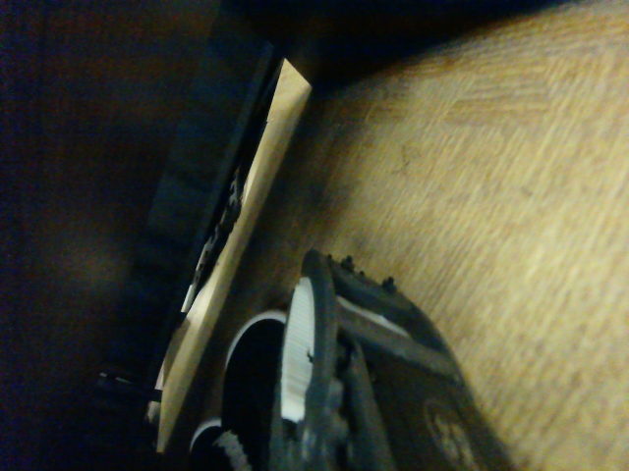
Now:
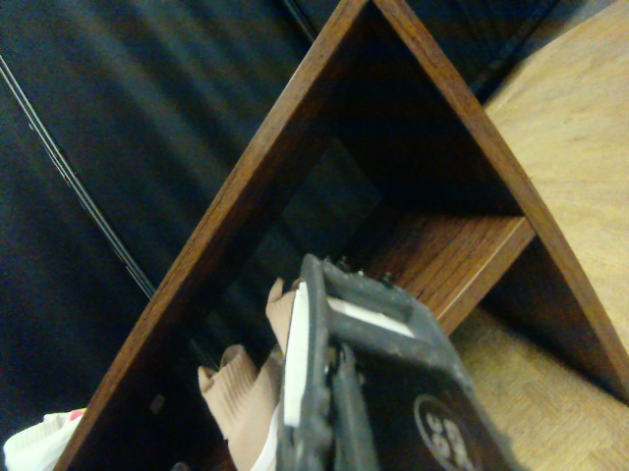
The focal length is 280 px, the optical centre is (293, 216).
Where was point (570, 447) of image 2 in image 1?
[610, 142]
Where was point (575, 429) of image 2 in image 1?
[599, 96]
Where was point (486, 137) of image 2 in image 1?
out of view
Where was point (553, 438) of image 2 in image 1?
[548, 154]
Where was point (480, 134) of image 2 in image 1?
out of view
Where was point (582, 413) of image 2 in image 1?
[597, 54]
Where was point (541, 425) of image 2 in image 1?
[503, 153]
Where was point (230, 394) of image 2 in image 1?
out of view
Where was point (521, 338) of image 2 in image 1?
[422, 62]
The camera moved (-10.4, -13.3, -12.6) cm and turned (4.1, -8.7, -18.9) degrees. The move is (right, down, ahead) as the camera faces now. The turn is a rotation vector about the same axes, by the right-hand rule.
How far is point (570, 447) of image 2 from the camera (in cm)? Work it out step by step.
In image 1: (610, 142)
Lens distortion: too large to triangulate
Depth by eye ≈ 17.0 cm
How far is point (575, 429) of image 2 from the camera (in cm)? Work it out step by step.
In image 1: (599, 96)
Lens distortion: too large to triangulate
Depth by eye ≈ 17.4 cm
